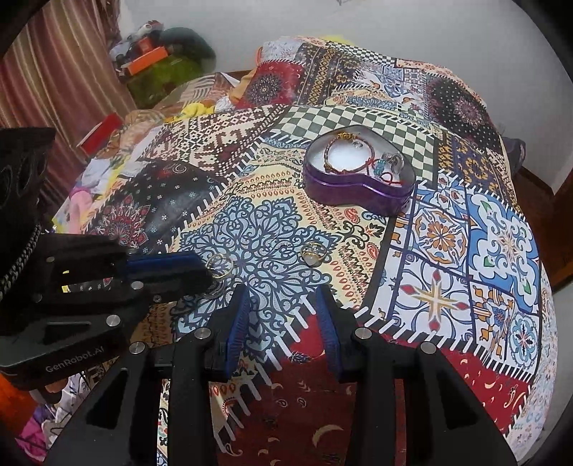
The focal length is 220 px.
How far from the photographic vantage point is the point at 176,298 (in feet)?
0.362

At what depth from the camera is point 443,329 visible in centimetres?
10.4

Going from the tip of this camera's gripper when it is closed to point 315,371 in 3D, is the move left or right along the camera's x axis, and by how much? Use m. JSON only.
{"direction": "right", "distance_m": 0.018}

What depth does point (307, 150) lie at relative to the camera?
0.183m

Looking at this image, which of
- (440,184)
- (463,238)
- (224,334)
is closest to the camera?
(224,334)

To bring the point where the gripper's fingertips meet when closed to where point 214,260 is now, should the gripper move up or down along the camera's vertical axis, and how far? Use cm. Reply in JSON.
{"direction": "up", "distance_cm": 2.0}

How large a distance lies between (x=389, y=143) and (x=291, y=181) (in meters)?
0.108

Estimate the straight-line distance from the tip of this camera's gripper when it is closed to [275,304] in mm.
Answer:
7

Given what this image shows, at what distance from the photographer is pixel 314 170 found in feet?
0.553

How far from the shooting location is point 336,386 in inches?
3.52

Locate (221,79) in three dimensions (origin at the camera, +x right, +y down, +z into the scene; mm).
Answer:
(-268, -726, 803)

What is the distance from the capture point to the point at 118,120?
2.743ft

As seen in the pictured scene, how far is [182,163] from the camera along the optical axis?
0.247 meters

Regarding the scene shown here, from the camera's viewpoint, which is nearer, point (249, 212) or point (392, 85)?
point (249, 212)

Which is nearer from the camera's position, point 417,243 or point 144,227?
point 417,243

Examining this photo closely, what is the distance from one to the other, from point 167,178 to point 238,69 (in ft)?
5.277

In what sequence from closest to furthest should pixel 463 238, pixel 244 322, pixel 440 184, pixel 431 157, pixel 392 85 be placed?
1. pixel 244 322
2. pixel 463 238
3. pixel 440 184
4. pixel 431 157
5. pixel 392 85

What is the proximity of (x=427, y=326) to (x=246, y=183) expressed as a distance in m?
0.192

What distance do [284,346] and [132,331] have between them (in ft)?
0.260

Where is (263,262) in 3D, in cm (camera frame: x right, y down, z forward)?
(-1.2, 1.8, 15.6)

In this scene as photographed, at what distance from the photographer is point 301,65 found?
46.9 cm

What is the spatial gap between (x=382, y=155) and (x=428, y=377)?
0.639 ft

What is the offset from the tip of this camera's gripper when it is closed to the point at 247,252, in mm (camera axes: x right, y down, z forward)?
(-24, -25, 31)

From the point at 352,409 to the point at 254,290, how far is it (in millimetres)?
94

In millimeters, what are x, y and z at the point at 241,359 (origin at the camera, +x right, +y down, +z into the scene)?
(-21, 66, 106)

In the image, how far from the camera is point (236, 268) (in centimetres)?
15.3

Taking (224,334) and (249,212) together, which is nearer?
(224,334)
